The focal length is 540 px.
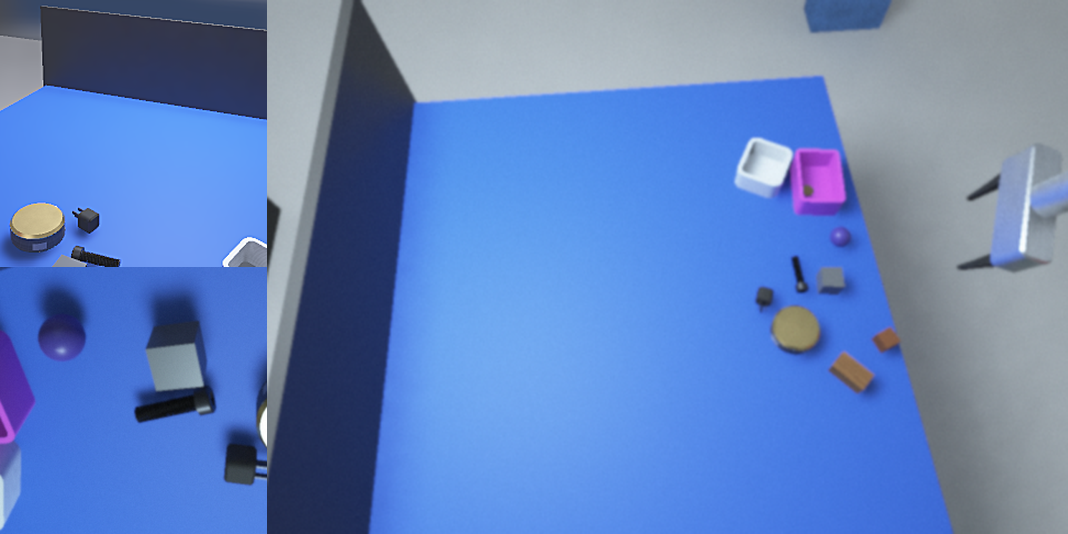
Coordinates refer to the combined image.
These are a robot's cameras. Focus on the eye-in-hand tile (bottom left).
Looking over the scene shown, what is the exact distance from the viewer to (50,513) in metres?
0.608

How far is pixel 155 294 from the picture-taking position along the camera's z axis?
16.92 inches

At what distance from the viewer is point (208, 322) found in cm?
43.5

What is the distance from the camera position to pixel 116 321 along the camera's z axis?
0.451 metres

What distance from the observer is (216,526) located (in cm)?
56.9

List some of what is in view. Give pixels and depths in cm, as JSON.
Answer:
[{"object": "plug", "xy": [245, 465], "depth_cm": 47.5}, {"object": "ball", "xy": [62, 337], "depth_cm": 42.8}, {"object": "bolt", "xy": [178, 406], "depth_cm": 46.7}]
